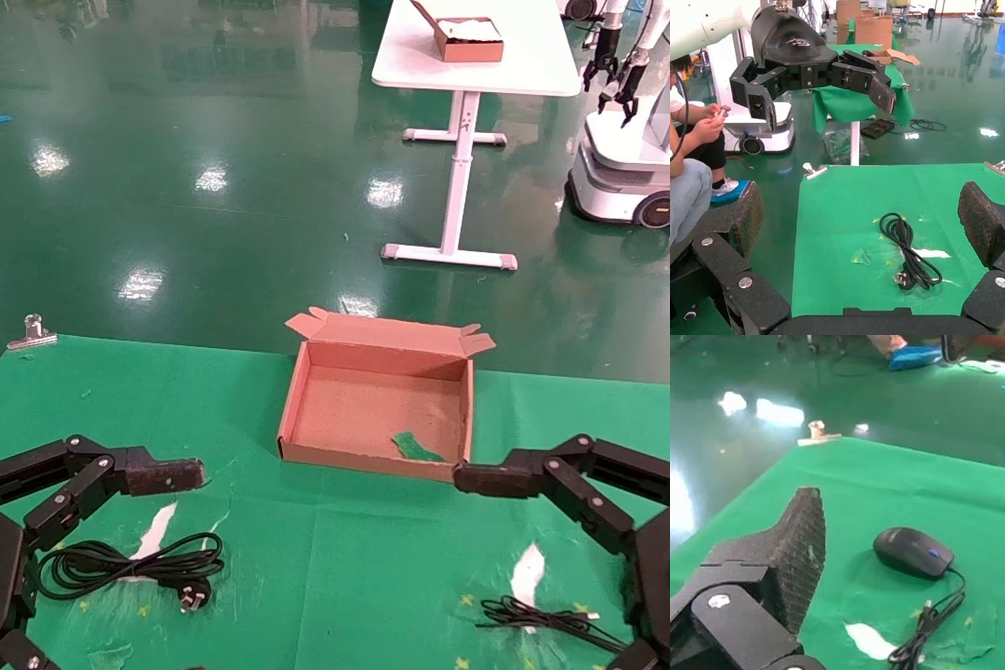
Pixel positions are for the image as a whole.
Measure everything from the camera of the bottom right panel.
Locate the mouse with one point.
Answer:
[913,551]

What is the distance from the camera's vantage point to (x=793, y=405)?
3.093 meters

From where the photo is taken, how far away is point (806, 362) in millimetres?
3582

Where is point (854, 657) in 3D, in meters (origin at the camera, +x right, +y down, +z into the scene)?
(0.022, 0.169, 0.636)

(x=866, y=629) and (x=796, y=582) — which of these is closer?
(x=796, y=582)

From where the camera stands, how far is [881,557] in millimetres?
748

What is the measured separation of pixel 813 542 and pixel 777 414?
293.3 cm

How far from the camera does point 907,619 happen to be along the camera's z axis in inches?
26.44

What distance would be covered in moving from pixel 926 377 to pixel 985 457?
0.941 m

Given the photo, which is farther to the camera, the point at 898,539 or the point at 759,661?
the point at 898,539

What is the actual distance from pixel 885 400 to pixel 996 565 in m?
2.404

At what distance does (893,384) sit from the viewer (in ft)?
10.490

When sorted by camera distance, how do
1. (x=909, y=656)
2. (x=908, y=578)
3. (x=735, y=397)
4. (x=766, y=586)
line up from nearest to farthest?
(x=766, y=586) → (x=909, y=656) → (x=908, y=578) → (x=735, y=397)

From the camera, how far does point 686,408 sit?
316.8 cm

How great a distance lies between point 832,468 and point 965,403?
2100 mm

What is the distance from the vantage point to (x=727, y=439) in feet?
9.366

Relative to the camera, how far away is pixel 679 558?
0.812m

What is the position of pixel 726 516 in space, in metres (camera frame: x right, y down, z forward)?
(-0.152, 0.019, 0.870)
